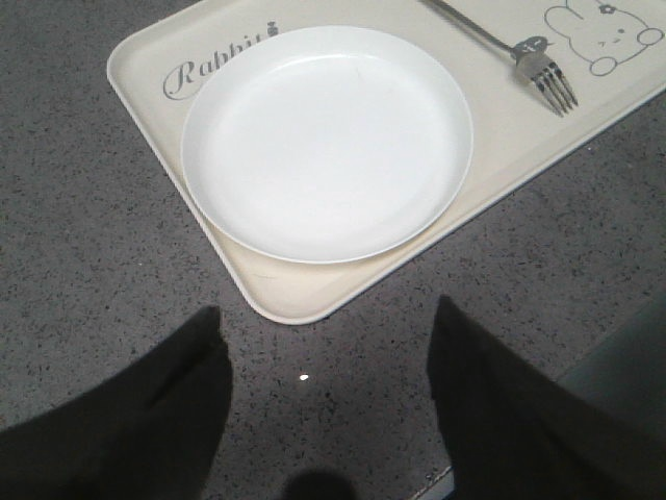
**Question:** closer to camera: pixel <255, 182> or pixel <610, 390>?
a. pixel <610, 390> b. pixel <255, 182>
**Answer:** a. pixel <610, 390>

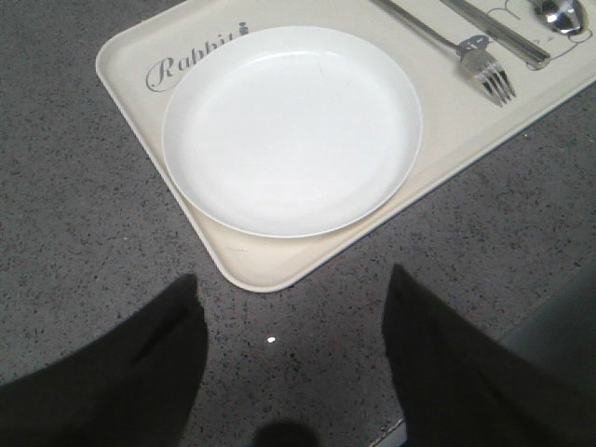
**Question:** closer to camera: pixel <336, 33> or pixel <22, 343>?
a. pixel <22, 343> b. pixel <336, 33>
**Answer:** a. pixel <22, 343>

